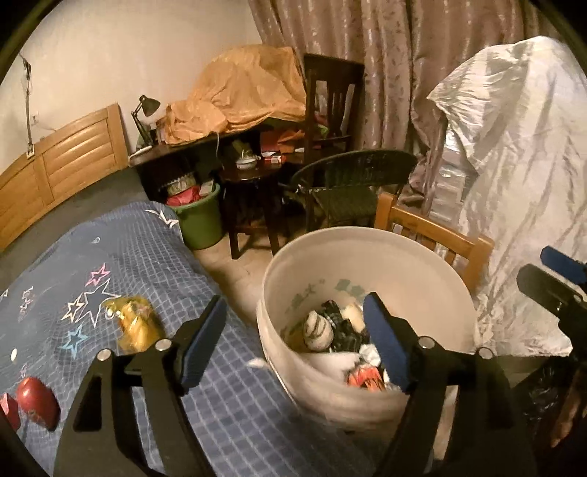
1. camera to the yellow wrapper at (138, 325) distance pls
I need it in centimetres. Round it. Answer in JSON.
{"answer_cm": 19}
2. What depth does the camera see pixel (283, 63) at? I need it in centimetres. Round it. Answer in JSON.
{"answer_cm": 113}
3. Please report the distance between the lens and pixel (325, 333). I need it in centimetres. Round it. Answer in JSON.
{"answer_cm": 33}
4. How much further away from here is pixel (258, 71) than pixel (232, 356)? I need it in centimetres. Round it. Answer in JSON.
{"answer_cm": 87}
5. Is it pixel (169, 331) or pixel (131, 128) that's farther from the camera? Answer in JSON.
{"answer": "pixel (131, 128)"}
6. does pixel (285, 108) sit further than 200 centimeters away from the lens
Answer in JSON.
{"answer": false}
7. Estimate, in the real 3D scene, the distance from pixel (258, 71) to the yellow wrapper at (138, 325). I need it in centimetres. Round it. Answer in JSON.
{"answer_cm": 143}
